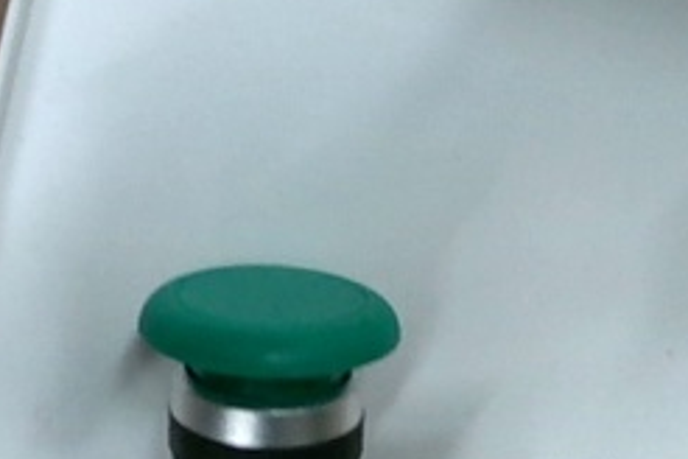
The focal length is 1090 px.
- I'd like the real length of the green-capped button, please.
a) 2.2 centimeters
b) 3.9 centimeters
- b
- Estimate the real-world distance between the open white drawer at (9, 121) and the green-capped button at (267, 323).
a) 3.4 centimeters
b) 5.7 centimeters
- b
